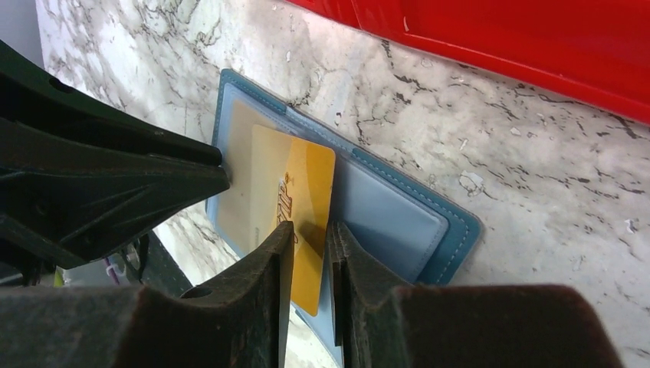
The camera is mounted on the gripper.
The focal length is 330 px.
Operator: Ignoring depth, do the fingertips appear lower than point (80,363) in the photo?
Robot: No.
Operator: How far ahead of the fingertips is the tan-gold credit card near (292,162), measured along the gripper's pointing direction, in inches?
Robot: It's 1.0 in.
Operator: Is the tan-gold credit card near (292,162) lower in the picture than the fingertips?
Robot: No.
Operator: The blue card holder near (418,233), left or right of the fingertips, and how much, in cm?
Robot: Maybe 4.1 cm right.
